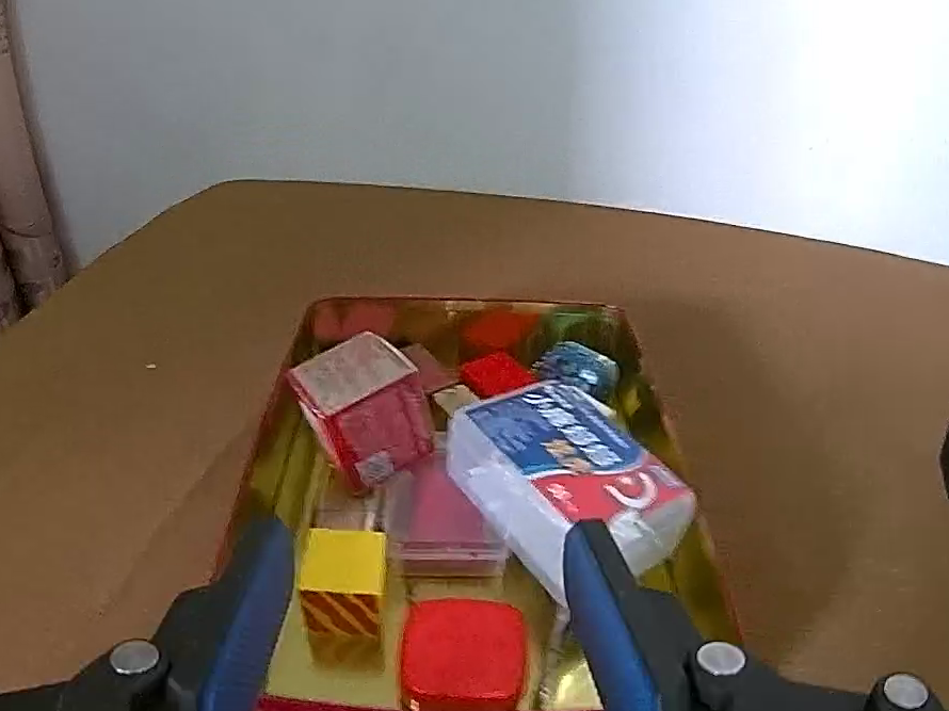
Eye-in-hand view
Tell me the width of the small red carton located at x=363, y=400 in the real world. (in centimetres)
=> Around 4.6 centimetres across.
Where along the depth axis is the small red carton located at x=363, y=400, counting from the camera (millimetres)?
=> Estimated at 252 millimetres.
